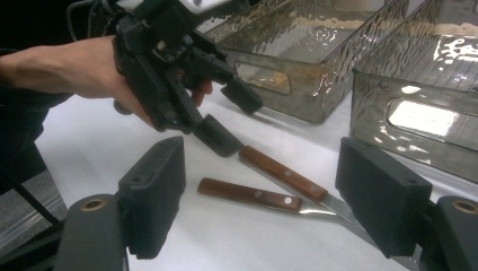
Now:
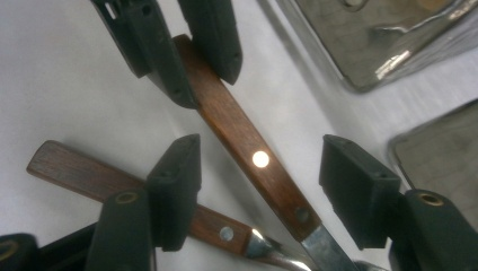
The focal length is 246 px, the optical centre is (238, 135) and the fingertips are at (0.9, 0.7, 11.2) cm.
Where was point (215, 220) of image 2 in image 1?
[280, 197]
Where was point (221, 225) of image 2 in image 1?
[284, 197]
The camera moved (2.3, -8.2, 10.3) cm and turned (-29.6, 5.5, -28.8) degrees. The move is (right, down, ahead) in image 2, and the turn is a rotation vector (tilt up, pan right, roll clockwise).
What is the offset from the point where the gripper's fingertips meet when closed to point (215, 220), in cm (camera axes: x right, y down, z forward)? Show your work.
Same point in image 1: (280, 197)
Lens distortion: small
With the camera's turn undone = (280, 197) rotated by (29.6, -5.5, 28.8) degrees = (253, 79)
Disparity in y = 79 − 220 = -141 px
Pixels from centre = 79 − 135 = -56 px
Depth = (focal length × move down − pixels from centre × move ahead) / disparity = (246 × (-8.2) − (-56) × 10.3) / (-141) = (-2017.2 − (-576.8)) / (-141) = -1440.4 / (-141) = 10.2 cm
Right of the camera = (x − centre x) × depth / focal length = (215 − 238) × 10.2 / 246 = -1.0 cm
Down from the camera = (y − centre y) × depth / focal length = (220 − 135) × 10.2 / 246 = 3.5 cm
Offset = (right, down, depth) − fingertips = (-1.0, 3.5, 10.2) − (0.9, 0.7, 11.2) = (-1.9, 2.8, -1.0) cm
Between the fingers? no
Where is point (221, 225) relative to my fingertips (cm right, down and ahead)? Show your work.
Same point in image 1: (284, 197)
Lens distortion: small
With the camera's turn undone = (284, 197) rotated by (29.6, -5.5, 28.8) degrees = (257, 81)
Disparity in y = 81 − 225 = -144 px
Pixels from centre = 81 − 135 = -54 px
Depth = (focal length × move down − pixels from centre × move ahead) / disparity = (246 × (-8.2) − (-54) × 10.3) / (-144) = (-2017.2 − (-556.2)) / (-144) = -1461 / (-144) = 10.1 cm
Right of the camera = (x − centre x) × depth / focal length = (221 − 238) × 10.1 / 246 = -0.7 cm
Down from the camera = (y − centre y) × depth / focal length = (225 − 135) × 10.1 / 246 = 3.7 cm
Offset = (right, down, depth) − fingertips = (-0.7, 3.7, 10.1) − (0.9, 0.7, 11.2) = (-1.6, 3.0, -1.1) cm
Between the fingers? no
